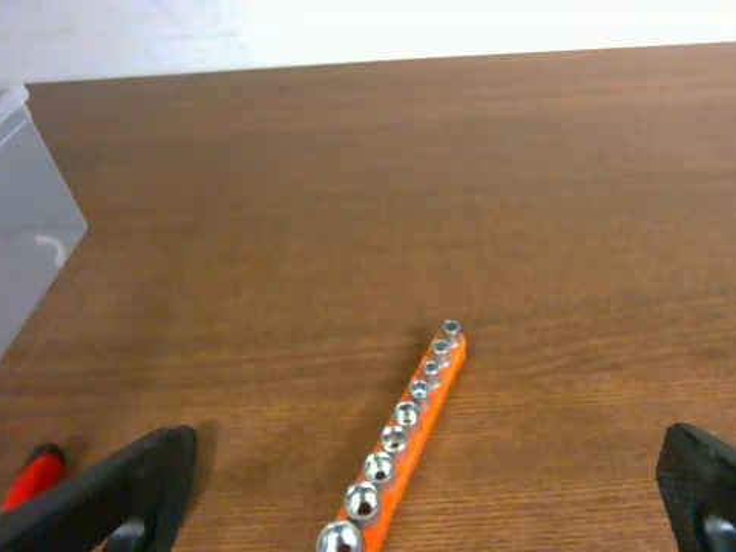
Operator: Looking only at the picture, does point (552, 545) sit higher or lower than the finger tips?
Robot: lower
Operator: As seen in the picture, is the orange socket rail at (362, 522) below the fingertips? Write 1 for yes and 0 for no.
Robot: 1
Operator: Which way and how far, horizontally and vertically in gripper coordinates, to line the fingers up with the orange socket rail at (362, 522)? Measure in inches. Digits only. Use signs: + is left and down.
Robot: (0.9, 3.3)
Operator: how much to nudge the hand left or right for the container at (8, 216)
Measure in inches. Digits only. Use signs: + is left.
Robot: 8.9
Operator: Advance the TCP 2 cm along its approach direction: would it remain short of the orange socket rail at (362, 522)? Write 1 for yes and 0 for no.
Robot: 1
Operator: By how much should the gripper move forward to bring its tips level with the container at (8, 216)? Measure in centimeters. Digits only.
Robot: 18.2
